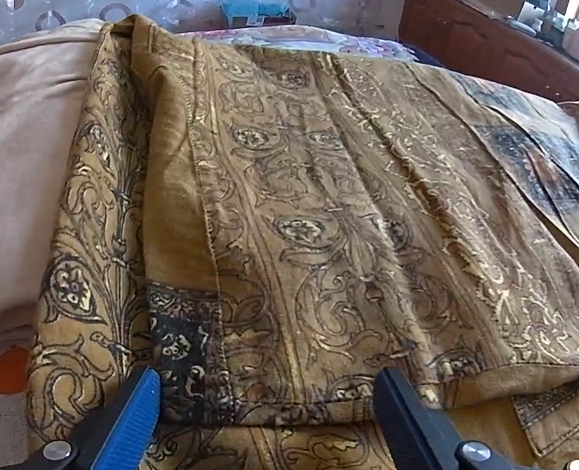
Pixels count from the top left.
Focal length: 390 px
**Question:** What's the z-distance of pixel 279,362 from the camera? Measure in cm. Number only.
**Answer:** 12.0

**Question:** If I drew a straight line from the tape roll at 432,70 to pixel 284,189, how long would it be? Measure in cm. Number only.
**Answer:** Can't see any tape roll

